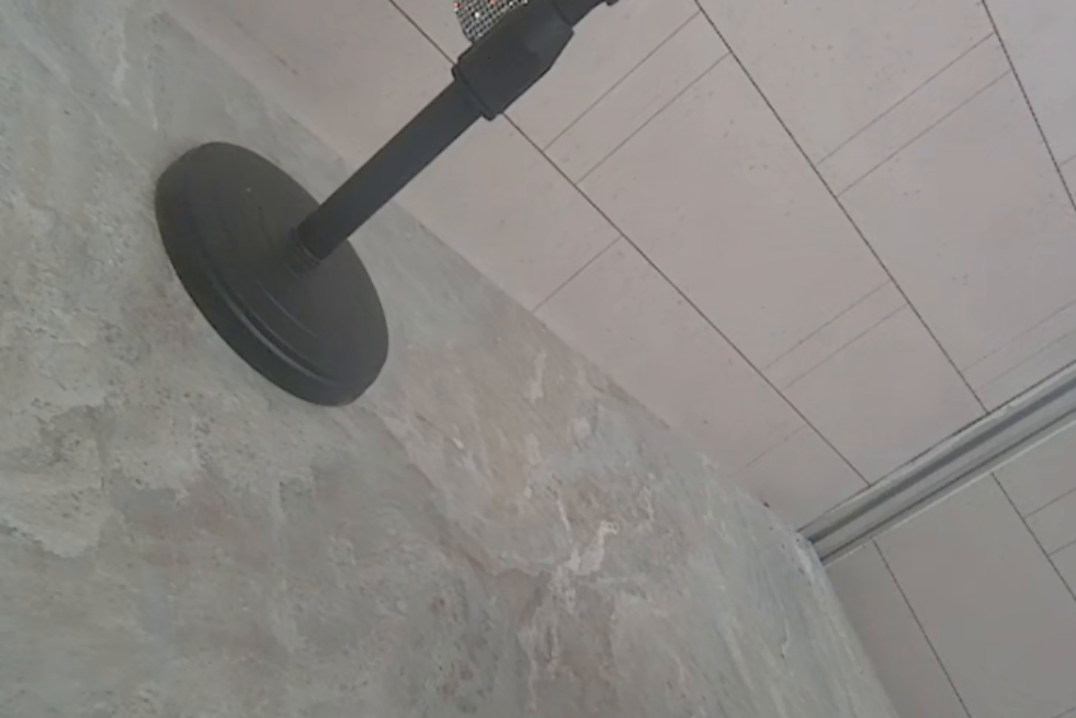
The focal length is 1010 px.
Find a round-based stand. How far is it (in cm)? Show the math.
Pixel: (296, 313)
Opposite edges: (181, 156), (362, 392)
Size in the image = √((362 − 181)² + (392 − 156)²) = 297 px
True size ≈ 10.2 cm
Distance = focal length × true size / size in the image = 1010 × 10.2 / 297 = 34.7 cm
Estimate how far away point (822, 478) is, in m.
0.87
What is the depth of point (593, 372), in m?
0.64
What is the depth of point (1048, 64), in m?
0.63
